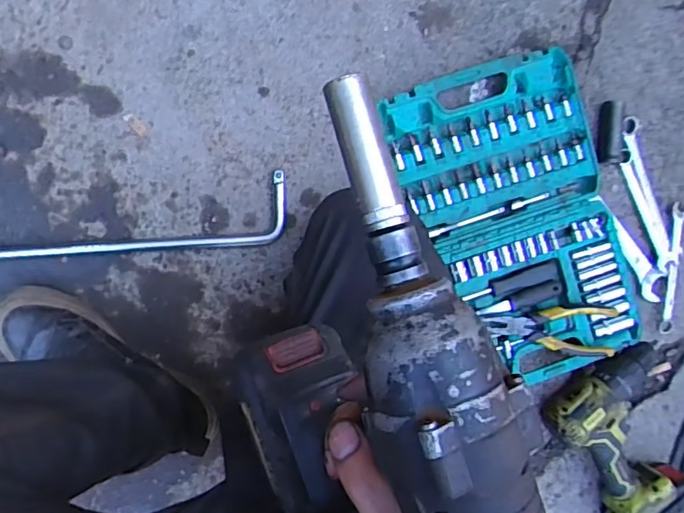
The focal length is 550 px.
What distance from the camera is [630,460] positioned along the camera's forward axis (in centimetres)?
75.2

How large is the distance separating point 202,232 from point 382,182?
0.476m

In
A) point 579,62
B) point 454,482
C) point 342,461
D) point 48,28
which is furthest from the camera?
point 579,62

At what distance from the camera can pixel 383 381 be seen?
0.214m

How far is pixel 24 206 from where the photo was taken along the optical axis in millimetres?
645

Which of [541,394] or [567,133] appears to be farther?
[541,394]

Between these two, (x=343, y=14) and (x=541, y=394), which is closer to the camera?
(x=343, y=14)

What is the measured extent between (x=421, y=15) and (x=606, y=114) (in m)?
0.263

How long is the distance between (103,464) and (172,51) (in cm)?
45.2

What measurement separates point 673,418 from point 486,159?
462mm

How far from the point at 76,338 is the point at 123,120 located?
25.6cm

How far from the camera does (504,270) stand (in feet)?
2.212

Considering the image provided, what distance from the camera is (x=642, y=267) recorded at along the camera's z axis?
28.02 inches

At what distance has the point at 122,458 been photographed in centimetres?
50.4

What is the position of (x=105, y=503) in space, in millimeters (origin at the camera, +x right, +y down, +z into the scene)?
(-293, 306, 679)

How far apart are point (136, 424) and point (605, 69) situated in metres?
0.686

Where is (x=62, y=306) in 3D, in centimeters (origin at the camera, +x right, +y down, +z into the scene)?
(-32.2, 5.7, 63.1)

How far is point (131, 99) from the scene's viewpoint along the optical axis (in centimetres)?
64.1

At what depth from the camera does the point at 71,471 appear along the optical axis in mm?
439

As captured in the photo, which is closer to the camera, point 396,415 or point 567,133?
point 396,415

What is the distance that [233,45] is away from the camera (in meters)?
0.646

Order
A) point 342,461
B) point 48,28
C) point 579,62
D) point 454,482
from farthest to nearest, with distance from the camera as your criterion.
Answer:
point 579,62 > point 48,28 > point 342,461 > point 454,482

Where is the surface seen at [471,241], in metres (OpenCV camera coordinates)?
(0.159, -0.019, 0.673)
